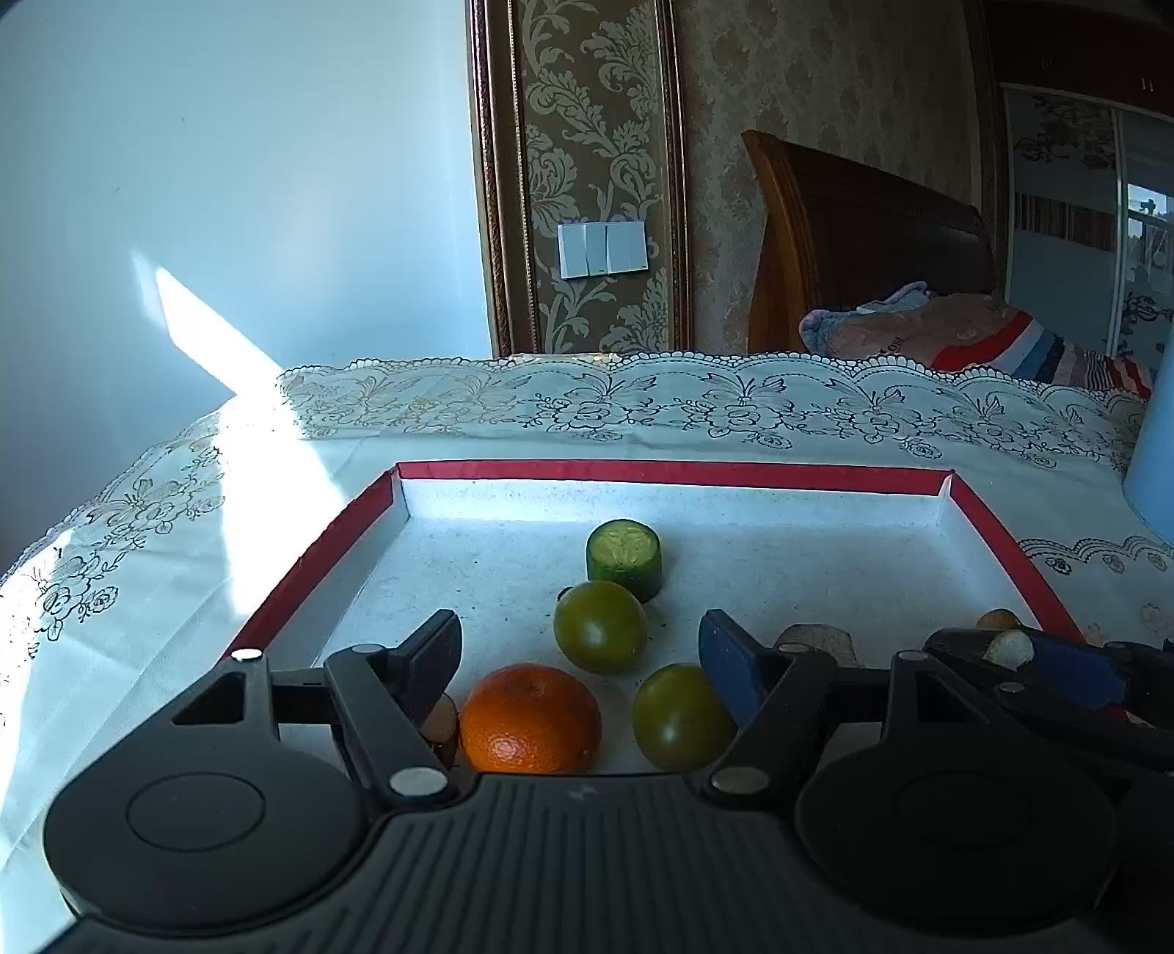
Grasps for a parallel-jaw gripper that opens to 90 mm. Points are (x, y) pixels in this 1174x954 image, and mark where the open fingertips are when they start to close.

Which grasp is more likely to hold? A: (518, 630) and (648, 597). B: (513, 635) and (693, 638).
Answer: B

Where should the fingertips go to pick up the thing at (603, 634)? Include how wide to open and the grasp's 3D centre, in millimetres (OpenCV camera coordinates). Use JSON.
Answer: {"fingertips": [[538, 683], [663, 618]], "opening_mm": 58, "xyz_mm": [9, 60, 200]}

